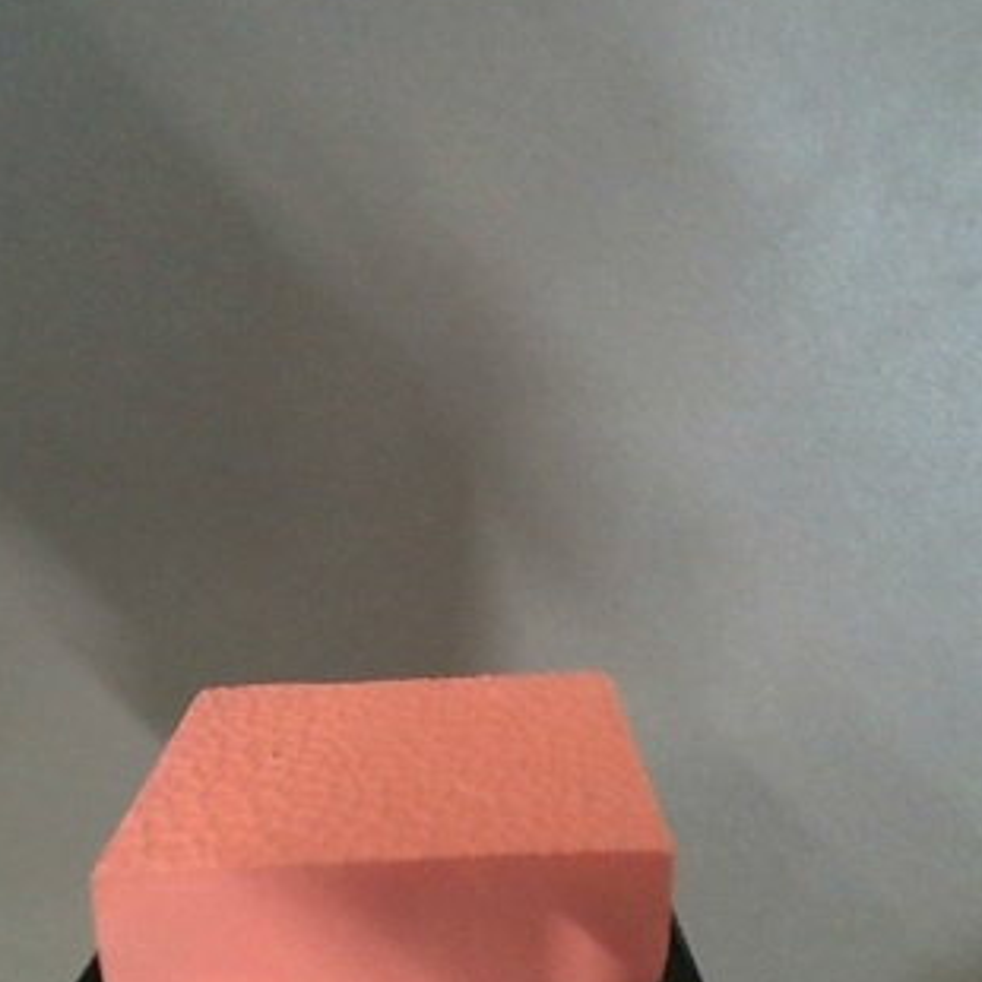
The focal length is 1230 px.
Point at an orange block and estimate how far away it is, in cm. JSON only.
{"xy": [388, 898], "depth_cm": 12.6}
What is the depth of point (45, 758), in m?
0.251
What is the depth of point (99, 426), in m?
0.228
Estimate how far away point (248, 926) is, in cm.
12.6
